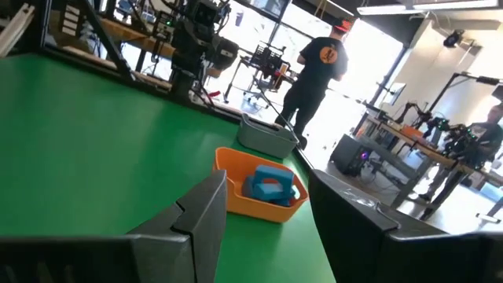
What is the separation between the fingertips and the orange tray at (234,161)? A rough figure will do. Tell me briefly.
The Euclidean distance from the gripper fingertips to the orange tray at (234,161) is 33 centimetres.
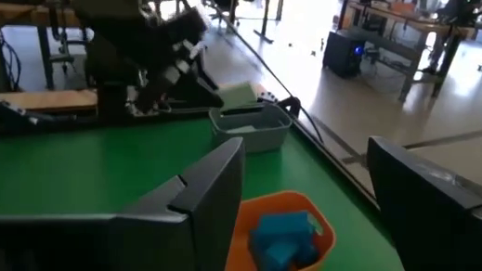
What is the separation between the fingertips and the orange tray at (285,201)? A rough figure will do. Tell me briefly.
The Euclidean distance from the gripper fingertips to the orange tray at (285,201) is 33 centimetres.
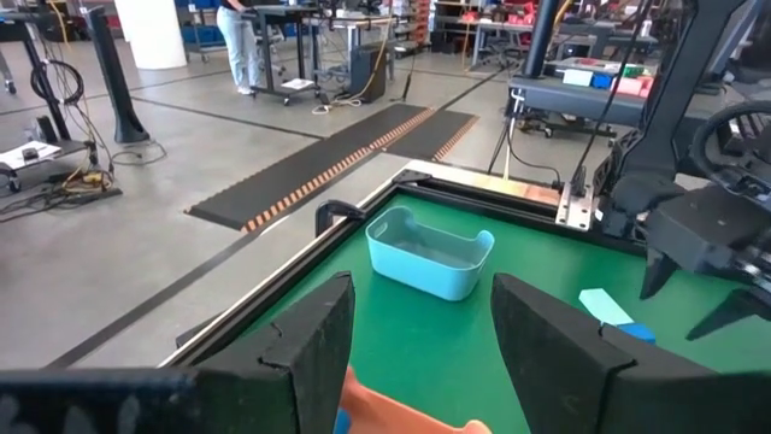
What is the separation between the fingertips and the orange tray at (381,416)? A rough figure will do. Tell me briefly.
The Euclidean distance from the gripper fingertips to the orange tray at (381,416) is 26 centimetres.
